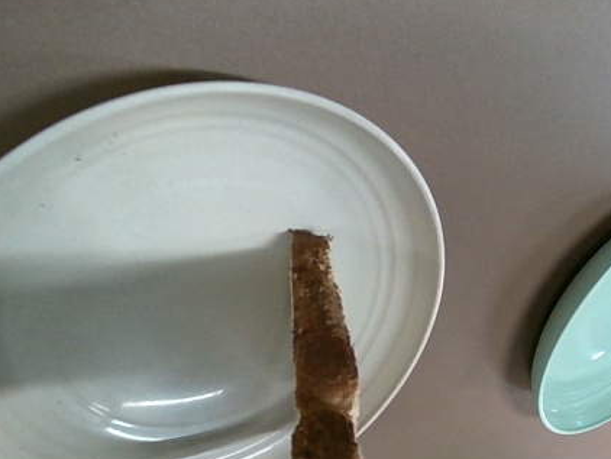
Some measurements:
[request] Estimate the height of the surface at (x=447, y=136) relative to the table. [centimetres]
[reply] roughly 0.0 centimeters
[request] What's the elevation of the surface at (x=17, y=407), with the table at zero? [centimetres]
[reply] roughly 1.5 centimeters
